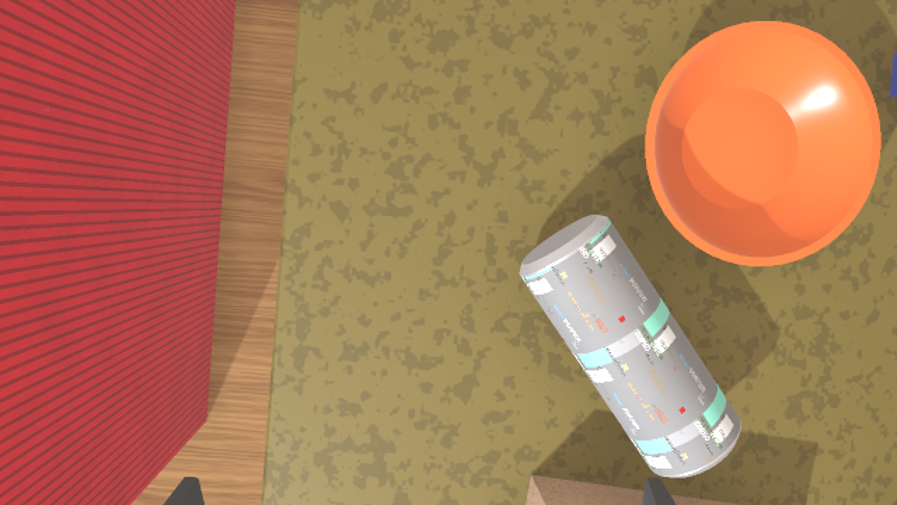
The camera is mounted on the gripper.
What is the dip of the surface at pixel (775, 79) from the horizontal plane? Approx. 40 deg.
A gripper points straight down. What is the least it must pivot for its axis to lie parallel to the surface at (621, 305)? Approx. 82 deg.
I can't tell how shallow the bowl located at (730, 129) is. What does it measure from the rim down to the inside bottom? Approx. 2.5 cm.
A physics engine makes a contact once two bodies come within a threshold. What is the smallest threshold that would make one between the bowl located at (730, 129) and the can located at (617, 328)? Approx. 2.5 cm.
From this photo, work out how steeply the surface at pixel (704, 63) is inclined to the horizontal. Approx. 49 deg.
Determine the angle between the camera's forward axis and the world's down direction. Approx. 5 deg.
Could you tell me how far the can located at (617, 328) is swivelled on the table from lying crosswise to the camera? Approx. 56 deg.
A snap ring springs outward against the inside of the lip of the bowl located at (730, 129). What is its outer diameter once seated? Approx. 11.4 cm.
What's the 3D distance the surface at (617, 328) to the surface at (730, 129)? Approx. 13.3 cm.
